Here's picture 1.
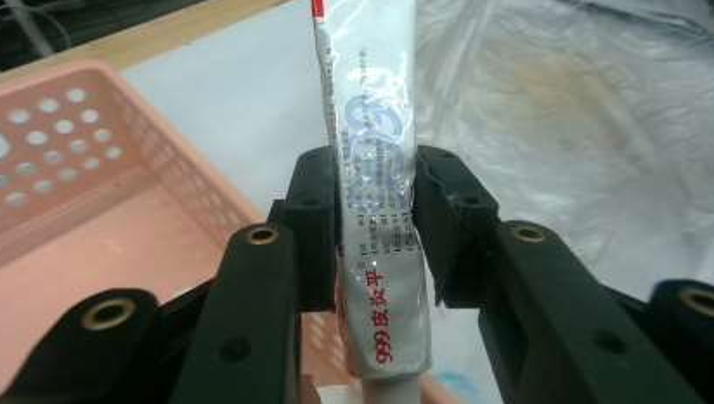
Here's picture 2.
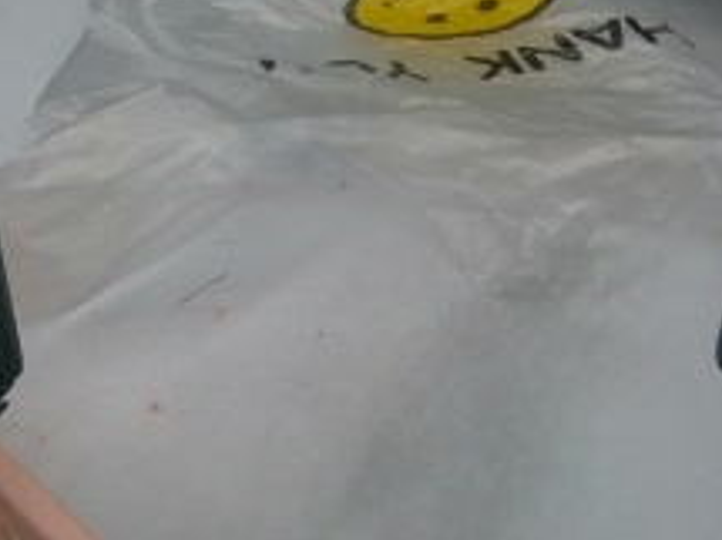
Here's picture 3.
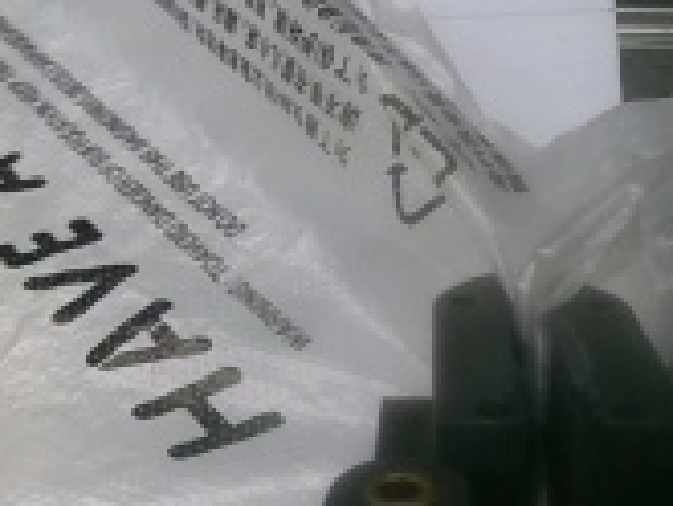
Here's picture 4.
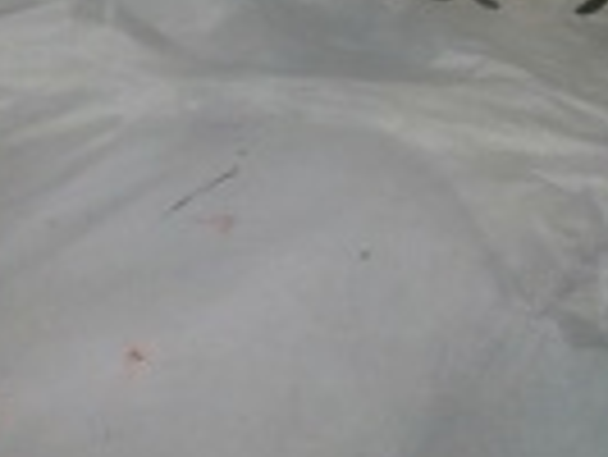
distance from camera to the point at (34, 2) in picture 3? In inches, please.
Somewhere near 8.0 inches.
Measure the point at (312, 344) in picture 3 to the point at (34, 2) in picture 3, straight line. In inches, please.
Somewhere around 4.2 inches.
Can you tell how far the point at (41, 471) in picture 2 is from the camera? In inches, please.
That's 8.1 inches.
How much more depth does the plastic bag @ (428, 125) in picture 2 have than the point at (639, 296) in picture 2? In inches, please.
That's about 2.7 inches.
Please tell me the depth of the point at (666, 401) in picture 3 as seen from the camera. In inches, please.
The camera is 3.0 inches from the point at (666, 401) in picture 3.
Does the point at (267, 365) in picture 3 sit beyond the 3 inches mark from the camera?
Yes.
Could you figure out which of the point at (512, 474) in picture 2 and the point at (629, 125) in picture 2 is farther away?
the point at (629, 125) in picture 2
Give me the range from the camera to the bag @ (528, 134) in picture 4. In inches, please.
Depth: 10.9 inches.
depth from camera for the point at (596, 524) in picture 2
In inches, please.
I'd say 8.2 inches.
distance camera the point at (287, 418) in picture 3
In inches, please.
It's 5.4 inches away.
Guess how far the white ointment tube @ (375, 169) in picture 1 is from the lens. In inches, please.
Approximately 3.9 inches.
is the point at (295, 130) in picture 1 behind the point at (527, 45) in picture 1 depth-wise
No.
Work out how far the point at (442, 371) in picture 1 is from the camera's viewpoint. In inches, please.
Roughly 8.3 inches.
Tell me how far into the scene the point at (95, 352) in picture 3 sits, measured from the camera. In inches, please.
6.1 inches from the camera.
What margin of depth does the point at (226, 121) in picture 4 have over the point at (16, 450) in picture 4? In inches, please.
Just about 2.6 inches.
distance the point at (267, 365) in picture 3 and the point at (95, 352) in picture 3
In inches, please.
Somewhere around 1.2 inches.
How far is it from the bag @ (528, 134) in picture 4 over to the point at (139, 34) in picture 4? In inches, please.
Around 4.8 inches, point to point.
